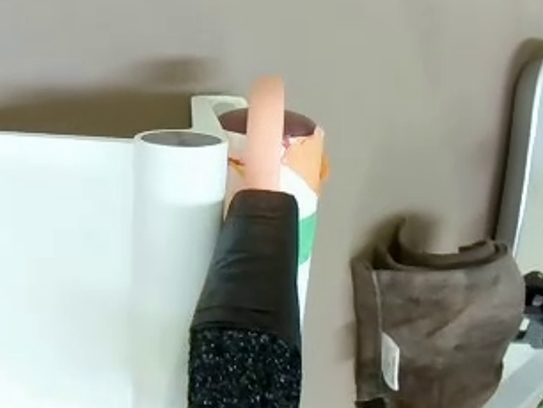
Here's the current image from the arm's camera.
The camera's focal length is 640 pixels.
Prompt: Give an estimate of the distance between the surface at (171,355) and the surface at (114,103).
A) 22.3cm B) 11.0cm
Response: B) 11.0cm

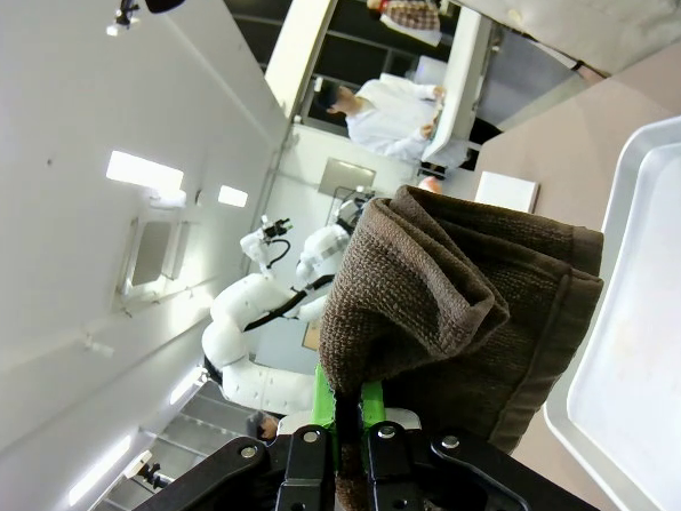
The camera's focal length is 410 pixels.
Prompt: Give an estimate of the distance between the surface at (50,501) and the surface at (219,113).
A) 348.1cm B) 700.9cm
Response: A) 348.1cm

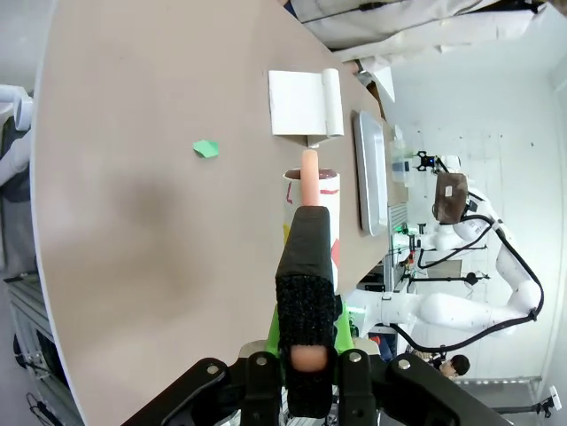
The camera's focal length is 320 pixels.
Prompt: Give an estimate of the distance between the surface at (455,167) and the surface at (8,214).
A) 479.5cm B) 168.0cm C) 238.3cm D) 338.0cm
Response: C) 238.3cm

